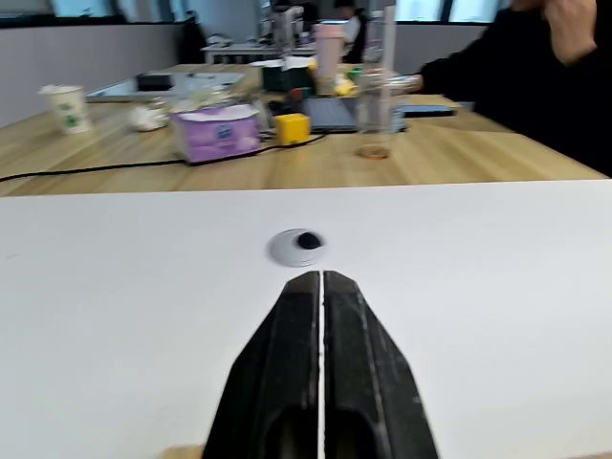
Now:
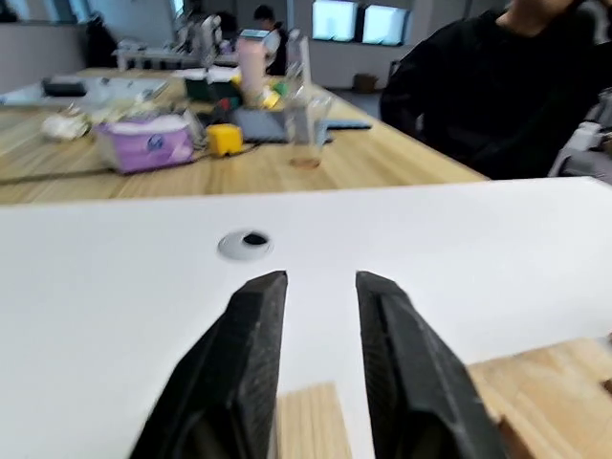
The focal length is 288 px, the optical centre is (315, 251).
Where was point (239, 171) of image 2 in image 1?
[303, 162]
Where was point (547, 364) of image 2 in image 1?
out of view
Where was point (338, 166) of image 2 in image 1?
[413, 158]
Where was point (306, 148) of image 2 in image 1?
[376, 137]
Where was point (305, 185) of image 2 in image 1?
[372, 178]
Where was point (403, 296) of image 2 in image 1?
on the gripper
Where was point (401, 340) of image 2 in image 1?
on the gripper
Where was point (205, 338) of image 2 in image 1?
on the gripper
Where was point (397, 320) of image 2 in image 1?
on the gripper
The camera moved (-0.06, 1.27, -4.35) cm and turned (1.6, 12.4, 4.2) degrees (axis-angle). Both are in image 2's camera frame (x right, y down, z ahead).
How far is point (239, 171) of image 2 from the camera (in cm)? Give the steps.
Same point in image 1: (303, 162)
Lens distortion: small
Without the rotation = (303, 162) rotated by (-1.6, -12.4, -4.2) degrees = (233, 171)
Disparity in x = 233 − 239 = -6 px, too small to triangulate
Estimated depth ≈ 50.2 cm
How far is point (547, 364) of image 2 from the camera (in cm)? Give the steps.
Same point in image 1: out of view, so can't triangulate
Estimated depth ≈ 18.6 cm
